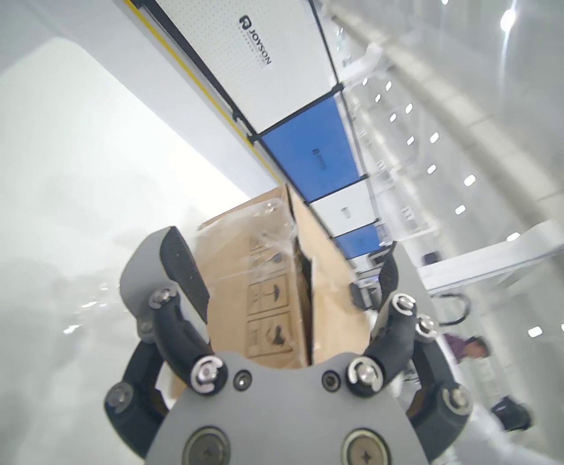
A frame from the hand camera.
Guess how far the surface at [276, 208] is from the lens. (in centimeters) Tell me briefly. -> Seen from the camera, the surface at [276, 208] lies at a depth of 27.3 cm.
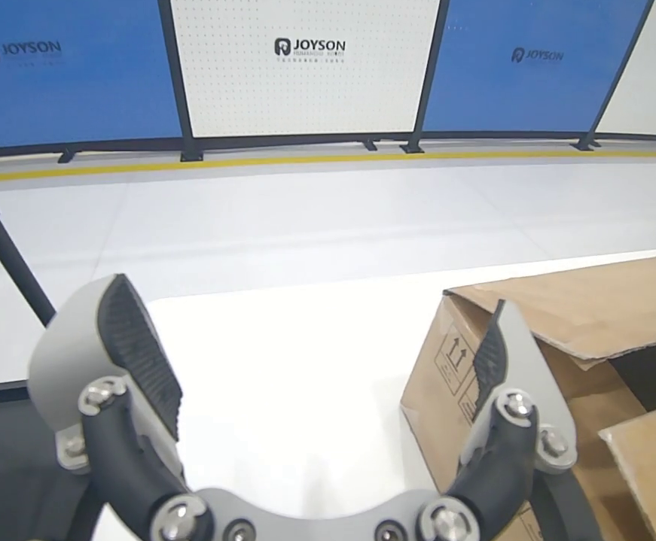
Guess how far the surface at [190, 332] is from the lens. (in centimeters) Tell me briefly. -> Seen from the camera, the surface at [190, 332] lies at a depth of 41.8 cm.
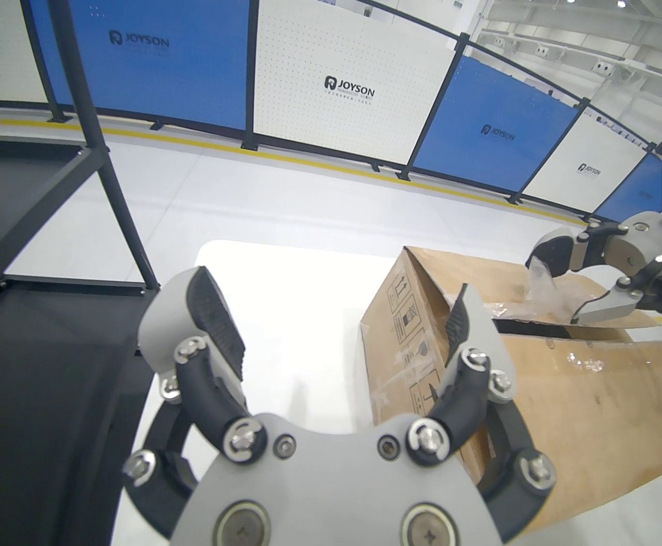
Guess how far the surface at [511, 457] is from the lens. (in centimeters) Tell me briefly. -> Seen from the camera, the surface at [511, 457] lies at a depth of 6.4 cm.
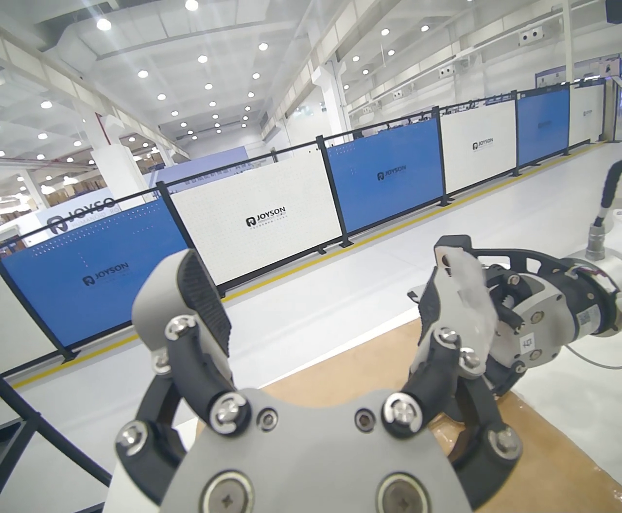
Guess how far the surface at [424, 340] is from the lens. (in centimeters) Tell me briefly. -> Seen from the camera, the surface at [424, 340] lies at a depth of 8.7 cm.
